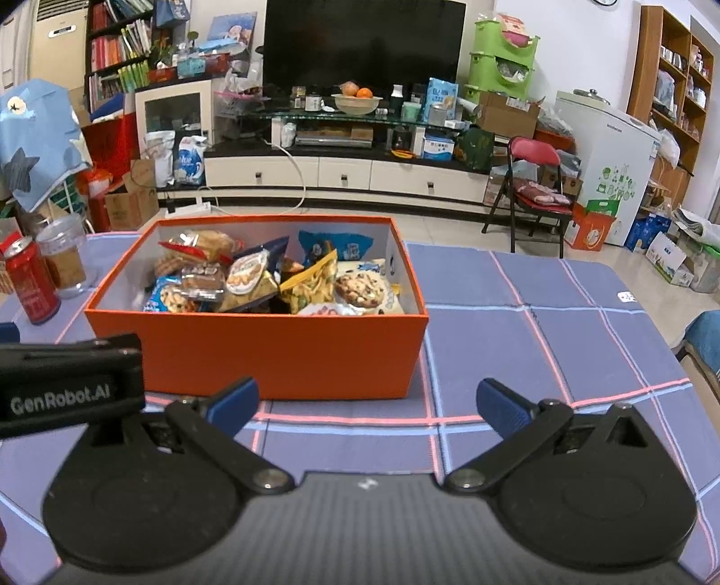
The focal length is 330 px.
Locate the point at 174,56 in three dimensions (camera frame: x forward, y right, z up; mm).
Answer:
(1210, -1063, 1304)

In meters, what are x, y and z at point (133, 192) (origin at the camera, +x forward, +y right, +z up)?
(1.218, -1.110, 0.496)

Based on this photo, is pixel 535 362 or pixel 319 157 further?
pixel 319 157

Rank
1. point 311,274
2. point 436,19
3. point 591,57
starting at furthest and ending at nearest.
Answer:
1. point 591,57
2. point 436,19
3. point 311,274

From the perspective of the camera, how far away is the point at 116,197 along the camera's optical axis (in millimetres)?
1182

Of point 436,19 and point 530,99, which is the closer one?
point 436,19

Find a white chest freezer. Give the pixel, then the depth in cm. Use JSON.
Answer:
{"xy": [607, 166], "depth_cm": 142.0}

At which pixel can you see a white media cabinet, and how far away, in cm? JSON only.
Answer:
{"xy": [341, 173], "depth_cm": 145.9}

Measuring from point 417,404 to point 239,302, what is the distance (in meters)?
0.185

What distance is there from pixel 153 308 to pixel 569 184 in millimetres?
1834

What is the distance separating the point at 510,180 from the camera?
4.232ft

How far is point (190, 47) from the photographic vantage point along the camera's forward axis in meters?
1.304

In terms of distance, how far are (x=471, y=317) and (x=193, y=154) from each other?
158.7cm

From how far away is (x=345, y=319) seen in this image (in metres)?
0.231

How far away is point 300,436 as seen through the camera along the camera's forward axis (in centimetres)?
26.2

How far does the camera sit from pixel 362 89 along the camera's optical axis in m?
1.373

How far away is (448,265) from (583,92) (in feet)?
6.025

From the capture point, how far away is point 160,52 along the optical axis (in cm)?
119.8

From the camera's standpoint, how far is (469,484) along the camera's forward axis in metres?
0.054
